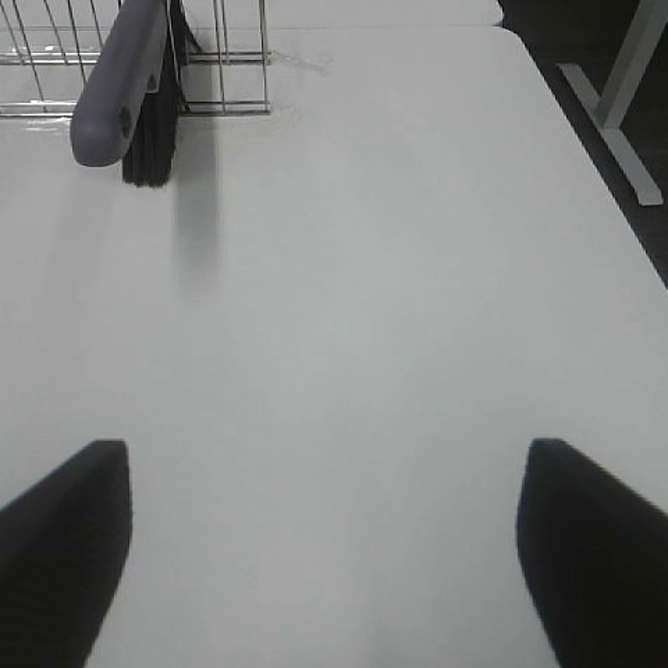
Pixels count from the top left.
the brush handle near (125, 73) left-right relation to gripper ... Left.
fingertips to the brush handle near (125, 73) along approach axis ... 12.3 in.
